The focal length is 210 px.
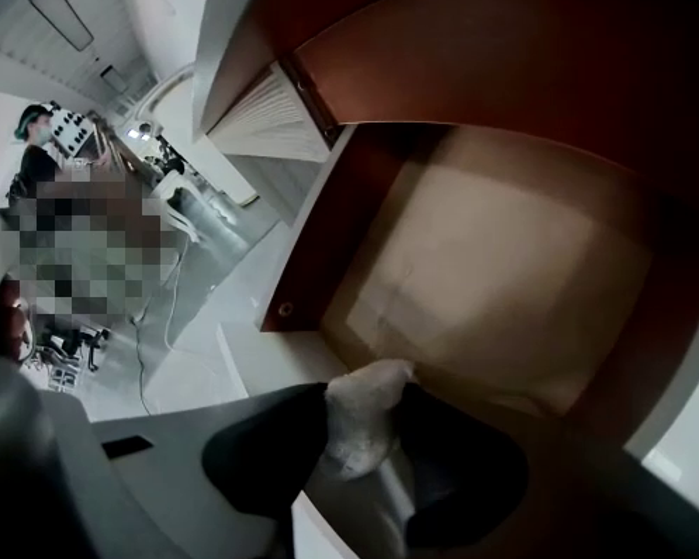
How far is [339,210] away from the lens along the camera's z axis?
0.130m

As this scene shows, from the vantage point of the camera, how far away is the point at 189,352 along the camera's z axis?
876 millimetres

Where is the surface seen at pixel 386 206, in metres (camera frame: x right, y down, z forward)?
(0.024, -0.050, 0.138)

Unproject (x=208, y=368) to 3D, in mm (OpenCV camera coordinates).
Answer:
(-743, 458, 980)

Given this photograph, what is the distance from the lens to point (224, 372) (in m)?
0.975

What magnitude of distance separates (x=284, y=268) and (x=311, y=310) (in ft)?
0.135

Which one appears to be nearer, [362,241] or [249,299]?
[362,241]

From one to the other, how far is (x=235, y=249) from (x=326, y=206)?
3.265 ft

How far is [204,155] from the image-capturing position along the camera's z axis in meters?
0.926

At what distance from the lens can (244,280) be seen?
91.5 cm

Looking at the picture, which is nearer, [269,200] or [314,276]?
[314,276]

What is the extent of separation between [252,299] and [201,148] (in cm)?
82.6

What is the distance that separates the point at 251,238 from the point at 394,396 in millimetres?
1008

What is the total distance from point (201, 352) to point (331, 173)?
3.779 ft

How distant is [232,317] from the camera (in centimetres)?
94.8

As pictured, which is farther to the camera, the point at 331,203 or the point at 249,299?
the point at 249,299

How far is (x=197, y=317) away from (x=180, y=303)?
239mm

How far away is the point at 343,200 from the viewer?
0.128 metres

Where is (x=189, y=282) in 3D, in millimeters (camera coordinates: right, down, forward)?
(-875, 16, 1033)

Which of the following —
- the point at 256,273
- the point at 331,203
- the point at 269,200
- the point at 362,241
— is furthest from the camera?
the point at 256,273

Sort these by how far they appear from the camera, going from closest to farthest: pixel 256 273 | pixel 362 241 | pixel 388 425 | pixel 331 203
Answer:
pixel 388 425, pixel 331 203, pixel 362 241, pixel 256 273

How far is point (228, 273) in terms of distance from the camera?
87.3 centimetres

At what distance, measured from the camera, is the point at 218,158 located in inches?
37.84
